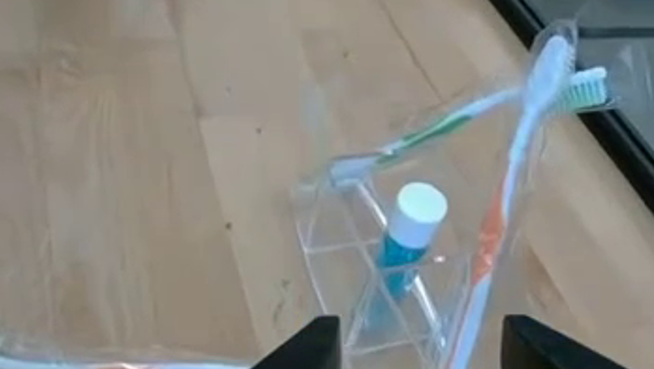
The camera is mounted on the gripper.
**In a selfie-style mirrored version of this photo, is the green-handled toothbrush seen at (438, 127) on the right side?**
no

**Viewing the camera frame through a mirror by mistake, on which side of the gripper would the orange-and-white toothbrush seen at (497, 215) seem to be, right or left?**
left

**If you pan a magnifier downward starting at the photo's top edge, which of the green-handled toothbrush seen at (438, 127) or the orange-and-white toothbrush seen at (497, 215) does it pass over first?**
the green-handled toothbrush

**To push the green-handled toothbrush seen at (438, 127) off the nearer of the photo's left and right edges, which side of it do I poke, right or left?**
left

